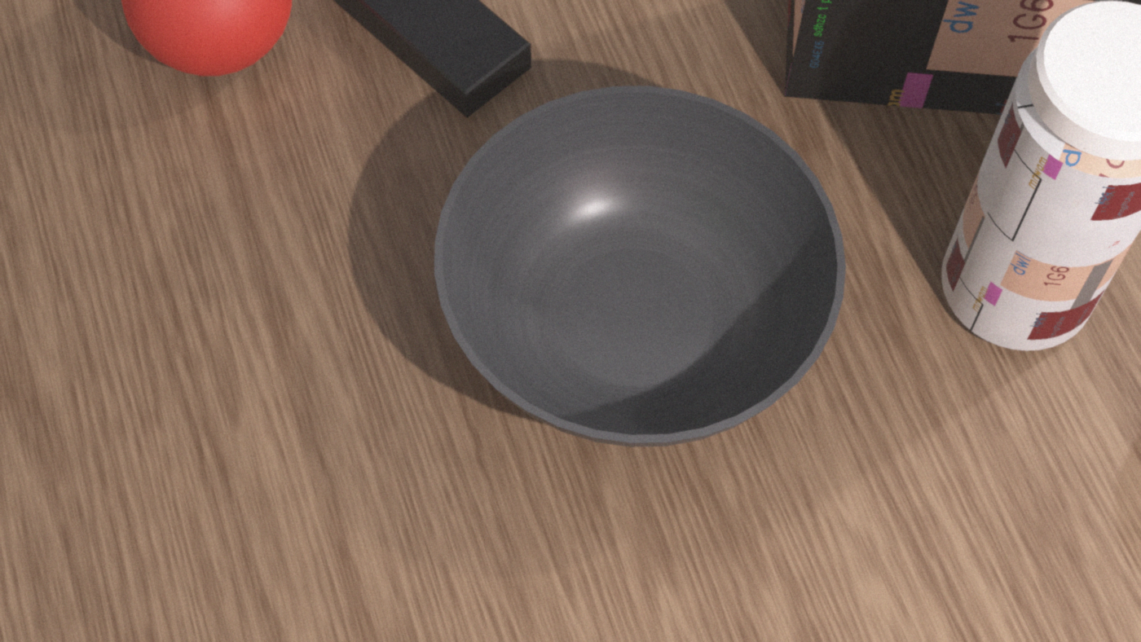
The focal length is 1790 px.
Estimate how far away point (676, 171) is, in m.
0.70
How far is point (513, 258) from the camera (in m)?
0.69
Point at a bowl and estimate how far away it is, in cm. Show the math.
Pixel: (639, 266)
Edges: (434, 266), (845, 266)
Size in the image = 845 - 434 = 411 px
Actual size ≈ 14.9 cm
Depth = focal length · actual size / size in the image = 1790 · 14.9 / 411 = 64.9 cm
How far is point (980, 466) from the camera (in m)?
0.67
